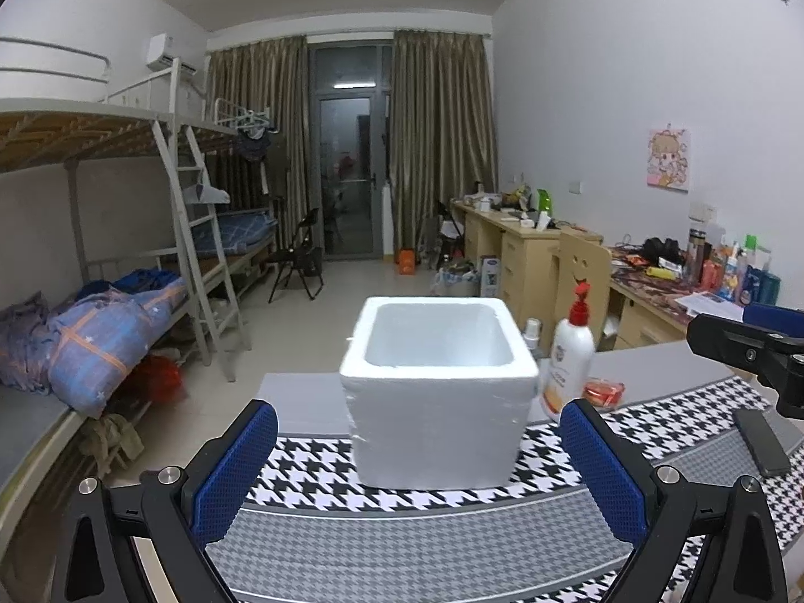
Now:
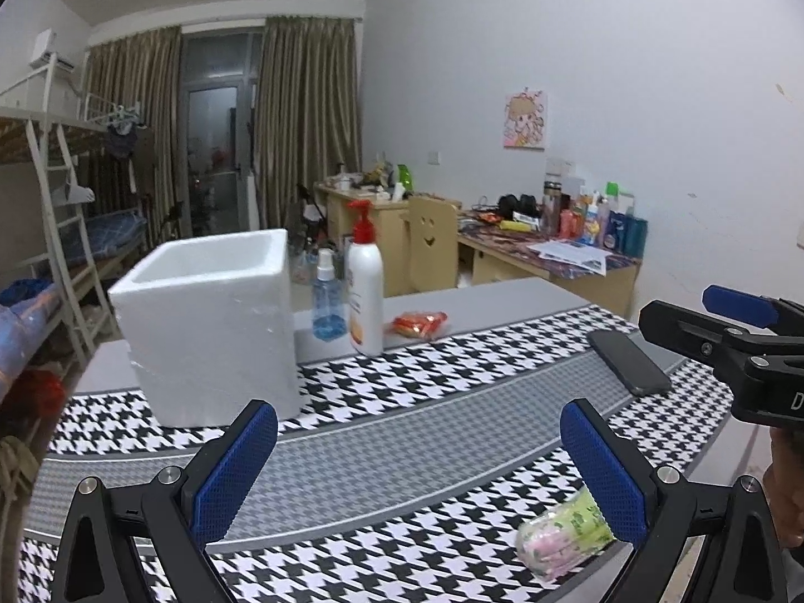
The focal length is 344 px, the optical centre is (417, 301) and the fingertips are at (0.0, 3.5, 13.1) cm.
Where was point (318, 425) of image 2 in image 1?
[525, 494]
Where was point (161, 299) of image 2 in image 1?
[410, 388]
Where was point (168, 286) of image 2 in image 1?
[423, 379]
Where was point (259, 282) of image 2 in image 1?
[518, 383]
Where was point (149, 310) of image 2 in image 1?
[392, 395]
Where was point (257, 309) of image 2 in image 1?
[509, 404]
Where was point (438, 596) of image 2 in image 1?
out of view
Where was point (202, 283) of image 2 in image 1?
[462, 379]
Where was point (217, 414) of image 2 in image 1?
[430, 480]
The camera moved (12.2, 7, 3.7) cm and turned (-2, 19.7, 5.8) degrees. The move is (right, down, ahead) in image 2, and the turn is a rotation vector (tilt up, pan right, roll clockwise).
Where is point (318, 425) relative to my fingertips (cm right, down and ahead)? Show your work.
Same point in image 1: (525, 494)
Lens distortion: too large to triangulate
Depth ≈ 32.1 cm
Right of the camera ≈ -10.0 cm
Down from the camera ≈ 12.6 cm
Offset = (right, down, depth) - fingertips = (-10.0, 12.6, 32.1) - (0.0, 3.5, 13.1) = (-10.0, 9.1, 19.0) cm
Is that point where the fingertips would close? no
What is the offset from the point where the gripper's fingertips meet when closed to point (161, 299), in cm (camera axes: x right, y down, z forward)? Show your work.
Same point in image 1: (410, 388)
Lens distortion: too large to triangulate
Depth ≈ 23.0 cm
Right of the camera ≈ -21.6 cm
Down from the camera ≈ -0.2 cm
Offset = (right, down, depth) - fingertips = (-21.6, -0.2, 23.0) - (0.0, 3.5, 13.1) = (-21.6, -3.7, 9.9) cm
Is that point where the fingertips would close? no
